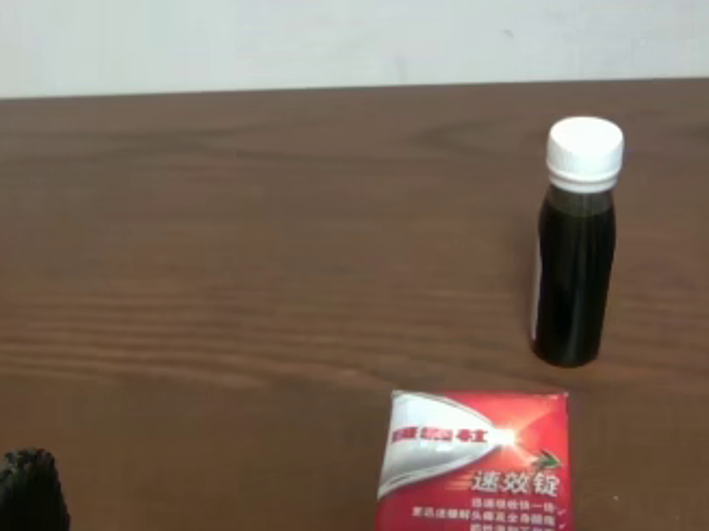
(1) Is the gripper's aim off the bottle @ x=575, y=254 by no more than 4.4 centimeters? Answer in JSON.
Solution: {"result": false}
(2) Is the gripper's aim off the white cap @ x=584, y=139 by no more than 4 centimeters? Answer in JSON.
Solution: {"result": false}
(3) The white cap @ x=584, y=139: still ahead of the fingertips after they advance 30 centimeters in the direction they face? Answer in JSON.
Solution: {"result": false}
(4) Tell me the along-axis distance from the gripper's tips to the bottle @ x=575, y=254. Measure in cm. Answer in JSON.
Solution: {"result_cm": 19.2}
